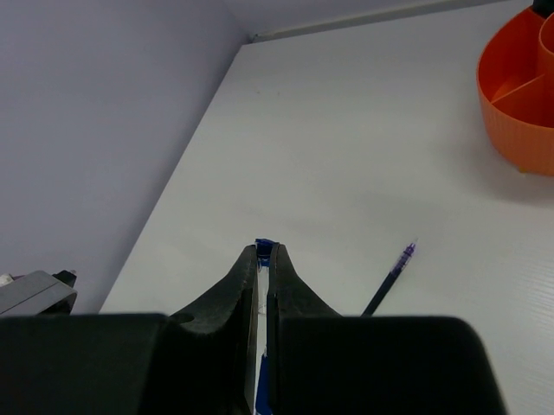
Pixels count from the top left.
Question: distance camera the point at (27, 117)
Options: 33 centimetres | 51 centimetres
Answer: 51 centimetres

Question: Let me know the depth of the point at (485, 179).
Options: 52 centimetres | 35 centimetres
Answer: 35 centimetres

Question: How far away does the point at (445, 152) sit from the point where this was shot?
Options: 20 centimetres | 38 centimetres | 75 centimetres
Answer: 38 centimetres

Question: What's the camera depth reading for the point at (133, 189)?
Options: 65 centimetres | 134 centimetres | 31 centimetres
Answer: 65 centimetres

Question: What's the z-distance of the point at (27, 88) from the camera?
Options: 50 centimetres | 26 centimetres
Answer: 50 centimetres

